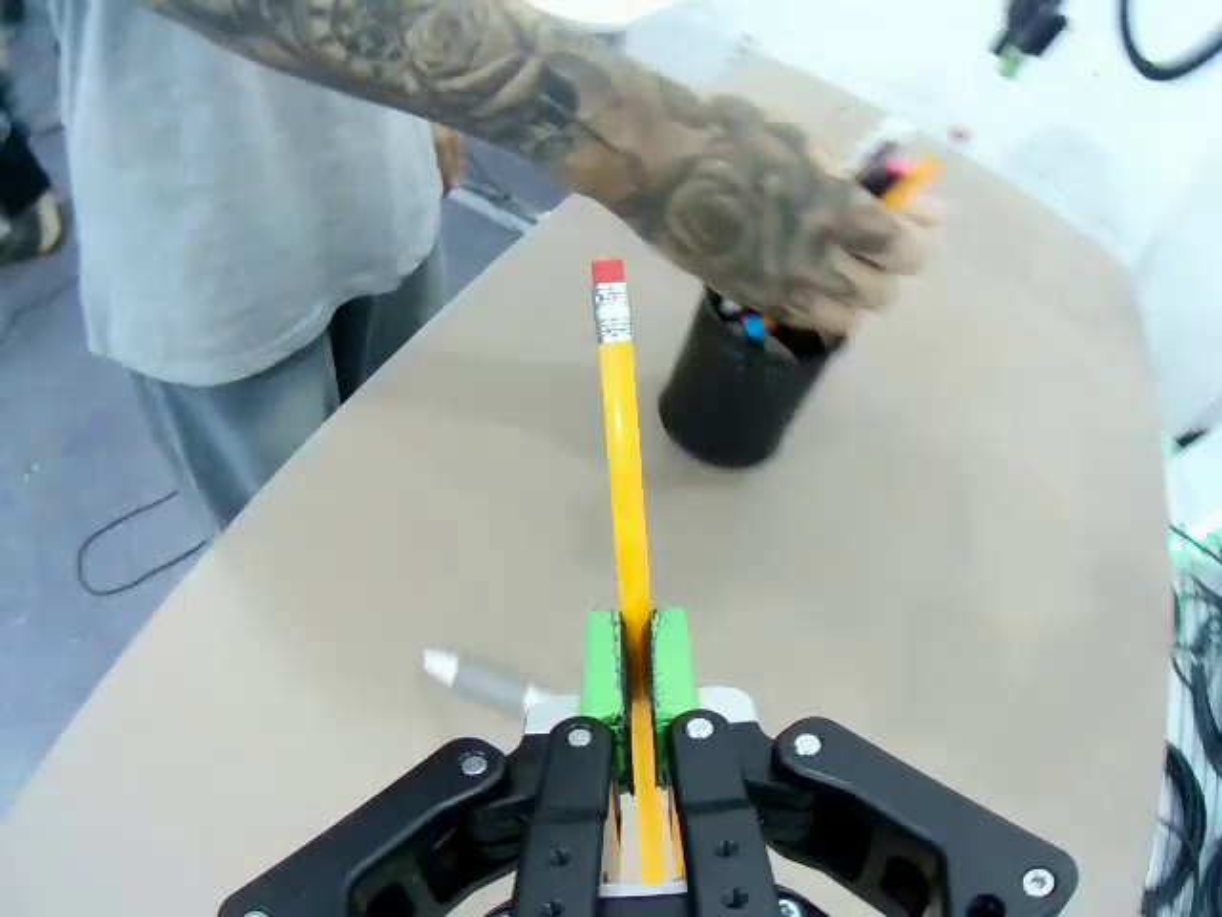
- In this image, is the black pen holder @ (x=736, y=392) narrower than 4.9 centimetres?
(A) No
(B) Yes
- A
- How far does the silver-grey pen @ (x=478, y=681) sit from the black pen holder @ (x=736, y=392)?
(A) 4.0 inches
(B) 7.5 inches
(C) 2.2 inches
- B
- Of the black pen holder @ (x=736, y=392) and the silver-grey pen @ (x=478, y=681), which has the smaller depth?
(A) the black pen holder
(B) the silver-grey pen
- B
